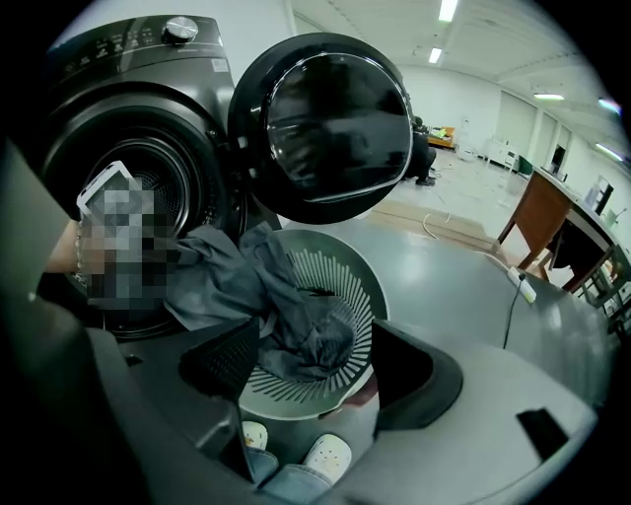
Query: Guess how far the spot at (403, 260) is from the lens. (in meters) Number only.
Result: 0.576
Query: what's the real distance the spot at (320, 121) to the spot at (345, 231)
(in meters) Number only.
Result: 0.568
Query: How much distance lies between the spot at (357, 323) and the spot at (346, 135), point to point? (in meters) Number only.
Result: 0.438
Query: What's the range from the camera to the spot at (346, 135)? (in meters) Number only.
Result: 0.255
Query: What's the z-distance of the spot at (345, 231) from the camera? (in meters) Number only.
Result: 0.758
